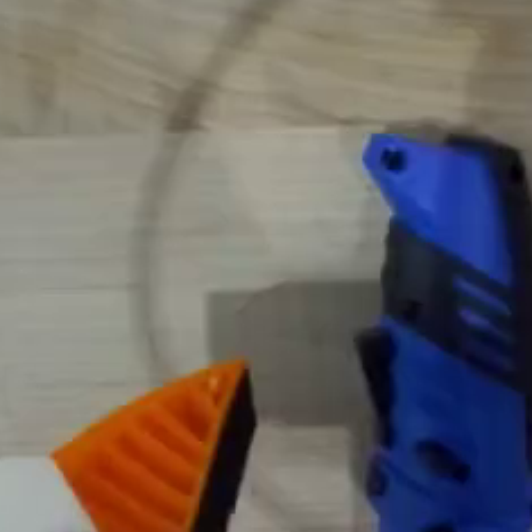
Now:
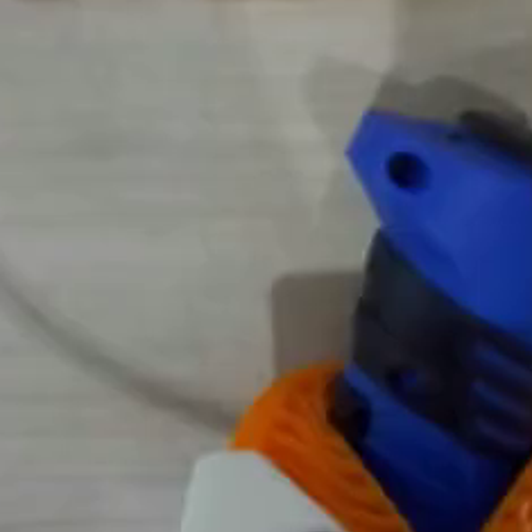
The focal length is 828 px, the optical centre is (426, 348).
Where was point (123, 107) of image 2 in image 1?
[227, 201]
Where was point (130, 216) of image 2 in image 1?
[226, 276]
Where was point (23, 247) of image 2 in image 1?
[150, 301]
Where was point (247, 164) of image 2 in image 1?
[308, 238]
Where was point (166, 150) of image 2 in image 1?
[253, 229]
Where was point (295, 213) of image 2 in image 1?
[340, 273]
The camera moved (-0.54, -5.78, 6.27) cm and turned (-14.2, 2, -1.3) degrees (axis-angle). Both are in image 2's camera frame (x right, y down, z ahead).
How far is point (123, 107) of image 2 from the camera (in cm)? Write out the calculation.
Same point in image 1: (227, 201)
Lens distortion: small
Without the rotation = (227, 201) rotated by (14.2, -2, 1.3) degrees = (185, -33)
Shift in y = -33 − 107 = -140 px
Pixels from centre = -33 − 348 = -381 px
Depth = (focal length × move down − pixels from centre × move ahead) / shift = (828 × (-5.78) − (-381) × 6.27) / (-140) = (-4785.84 − (-2388.87)) / (-140) = -2396.97 / (-140) = 17.1 cm
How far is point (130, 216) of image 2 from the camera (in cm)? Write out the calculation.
Same point in image 1: (226, 276)
Lens distortion: small
Without the rotation = (226, 276) rotated by (14.2, -2, 1.3) degrees = (187, 53)
Shift in y = 53 − 216 = -163 px
Pixels from centre = 53 − 348 = -295 px
Depth = (focal length × move down − pixels from centre × move ahead) / shift = (828 × (-5.78) − (-295) × 6.27) / (-163) = (-4785.84 − (-1849.65)) / (-163) = -2936.19 / (-163) = 18.0 cm
